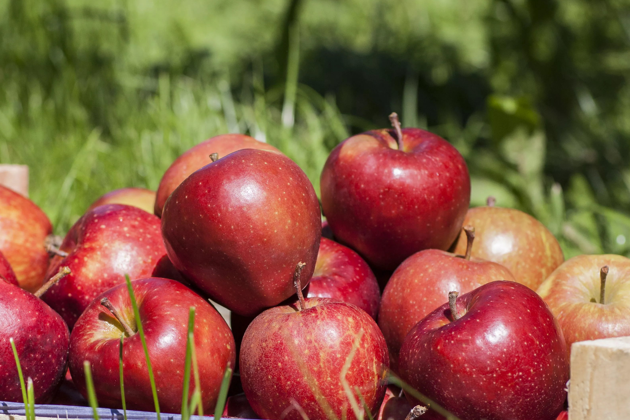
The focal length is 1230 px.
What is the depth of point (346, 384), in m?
0.584
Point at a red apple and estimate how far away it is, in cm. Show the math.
Location: (490, 360)
Endpoints: (400, 354), (568, 365)
Size in pixels = √((568 - 400)² + (365 - 354)²) = 168 px
Actual size ≈ 8.0 cm
Depth = focal length · actual size / size in pixels = 1230 · 8.0 / 168 = 58.6 cm
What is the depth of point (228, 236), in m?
0.598
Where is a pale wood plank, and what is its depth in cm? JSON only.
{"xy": [609, 398], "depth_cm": 52.7}
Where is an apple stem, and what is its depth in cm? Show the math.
Location: (299, 284)
Endpoints: (297, 263), (300, 311)
Size in pixels = √((300 - 297)² + (311 - 263)²) = 48 px
Actual size ≈ 2.4 cm
Depth = focal length · actual size / size in pixels = 1230 · 2.4 / 48 = 61.5 cm
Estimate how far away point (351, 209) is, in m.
0.671
